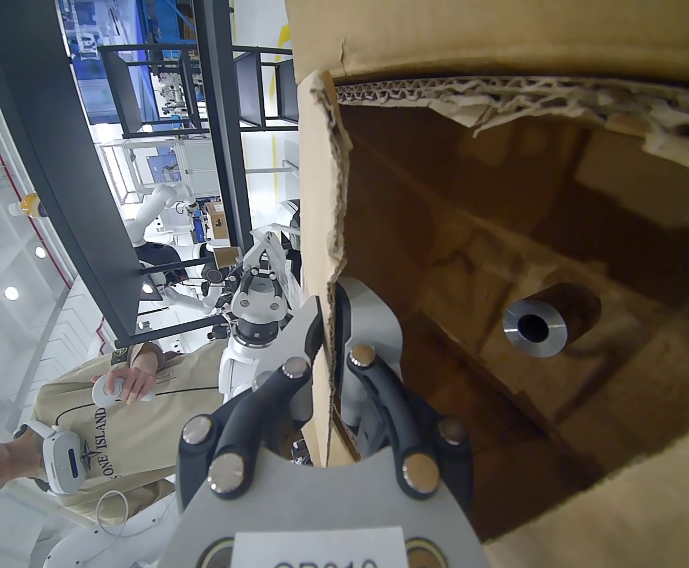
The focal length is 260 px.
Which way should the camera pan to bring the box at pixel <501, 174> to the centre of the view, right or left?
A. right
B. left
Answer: A
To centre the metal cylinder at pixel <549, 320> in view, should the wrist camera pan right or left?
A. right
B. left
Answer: A
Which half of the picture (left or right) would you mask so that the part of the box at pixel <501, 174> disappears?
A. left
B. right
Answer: B
